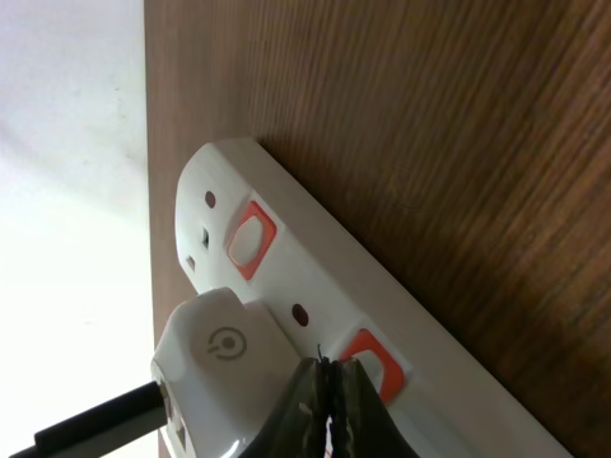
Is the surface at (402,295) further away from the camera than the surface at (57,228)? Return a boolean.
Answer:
false
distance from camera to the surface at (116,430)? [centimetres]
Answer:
10 centimetres
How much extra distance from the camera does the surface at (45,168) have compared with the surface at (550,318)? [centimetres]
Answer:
16 centimetres
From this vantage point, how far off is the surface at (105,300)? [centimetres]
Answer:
33 centimetres
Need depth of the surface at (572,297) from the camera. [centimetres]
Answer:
8 centimetres
